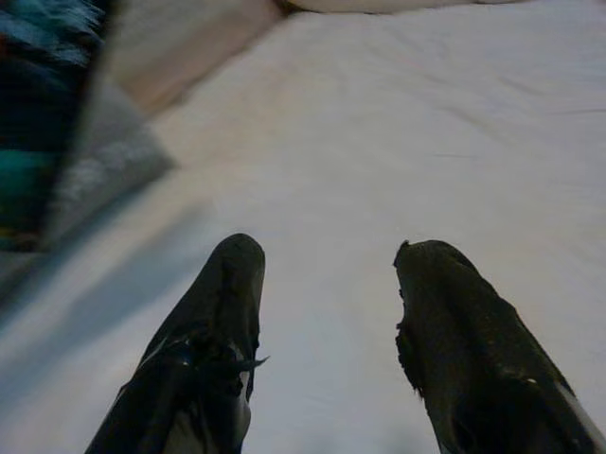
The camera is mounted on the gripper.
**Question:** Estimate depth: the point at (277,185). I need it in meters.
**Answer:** Somewhere near 0.427 m.

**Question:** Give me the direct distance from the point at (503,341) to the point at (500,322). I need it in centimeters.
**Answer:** It comes to 0.4 cm.

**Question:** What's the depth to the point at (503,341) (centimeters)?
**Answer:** About 6.1 cm from the camera.

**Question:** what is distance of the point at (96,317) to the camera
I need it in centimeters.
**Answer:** Looks like 30.4 cm.

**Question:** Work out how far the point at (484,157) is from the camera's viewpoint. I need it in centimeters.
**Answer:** Estimated at 45.3 cm.

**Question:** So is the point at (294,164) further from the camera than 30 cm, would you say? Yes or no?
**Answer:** yes

